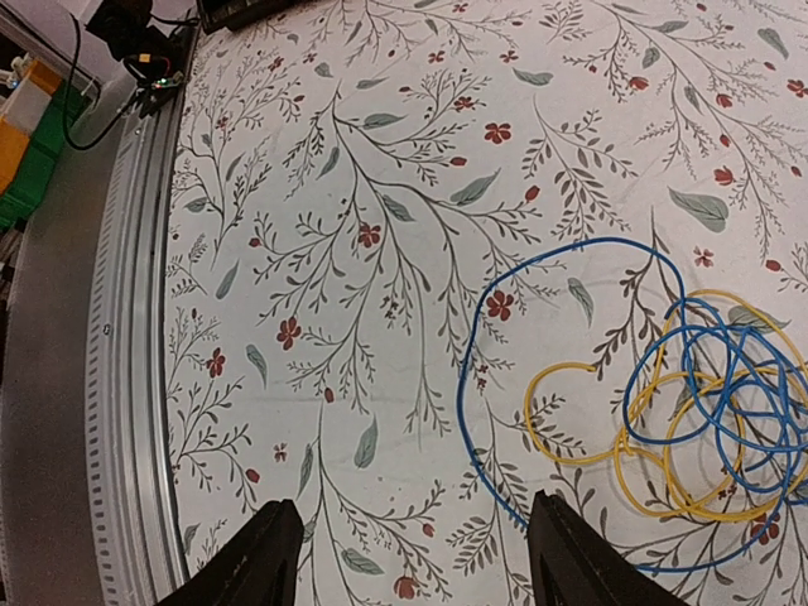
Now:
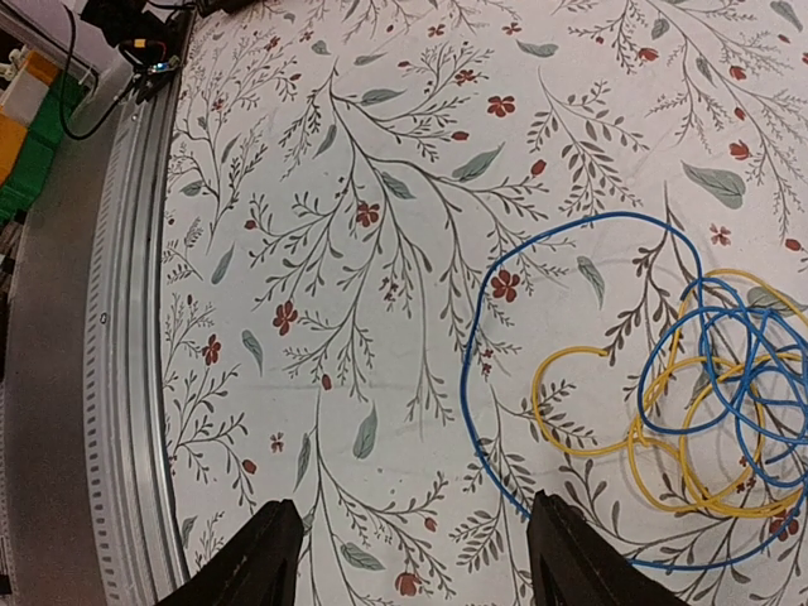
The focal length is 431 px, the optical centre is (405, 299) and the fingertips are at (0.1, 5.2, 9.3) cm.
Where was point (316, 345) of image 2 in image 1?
[319, 359]
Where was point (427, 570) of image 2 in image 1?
[425, 573]
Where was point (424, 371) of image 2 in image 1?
[423, 385]
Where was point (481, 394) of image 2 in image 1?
[477, 407]
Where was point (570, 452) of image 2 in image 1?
[560, 461]
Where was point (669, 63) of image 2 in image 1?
[659, 92]
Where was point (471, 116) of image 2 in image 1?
[469, 142]
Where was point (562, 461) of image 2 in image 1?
[553, 470]
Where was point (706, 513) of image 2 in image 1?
[689, 518]
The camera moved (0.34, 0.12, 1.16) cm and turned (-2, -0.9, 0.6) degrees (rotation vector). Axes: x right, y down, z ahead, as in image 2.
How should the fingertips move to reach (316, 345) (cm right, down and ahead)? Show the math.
Same point in image 1: (319, 359)
Lens distortion: small
Without the rotation = (319, 359) rotated by (2, 0.9, -0.6) degrees = (327, 344)
Parallax in x = 327 − 316 = 11 px
Pixels from centre = 327 − 405 = -78 px
Depth = (focal length × move right − pixels from centre × move ahead) ÷ parallax = (431 × 0.34 − (-78) × 1.16) ÷ 11 = (146.54 − (-90.48)) ÷ 11 = 237.02 ÷ 11 = 21.5 cm
Right of the camera = (x − centre x) × depth ÷ focal length = (316 − 405) × 21.5 ÷ 431 = -4.4 cm
Down from the camera = (y − centre y) × depth ÷ focal length = (345 − 299) × 21.5 ÷ 431 = 2.3 cm
From the fingertips = (right, down, depth) − fingertips = (-4.4, 2.3, 21.5) − (0.1, 5.2, 9.3) = (-4.5, -2.9, 12.2) cm
Between the fingers? no
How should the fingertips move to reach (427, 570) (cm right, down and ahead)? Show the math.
Same point in image 1: (425, 573)
Lens distortion: too large to triangulate
Estimated depth ≈ 16.5 cm
Right of the camera ≈ 1.0 cm
Down from the camera ≈ 12.0 cm
From the fingertips = (right, down, depth) − fingertips = (1.0, 12.0, 16.5) − (0.1, 5.2, 9.3) = (0.9, 6.8, 7.2) cm
Between the fingers? no
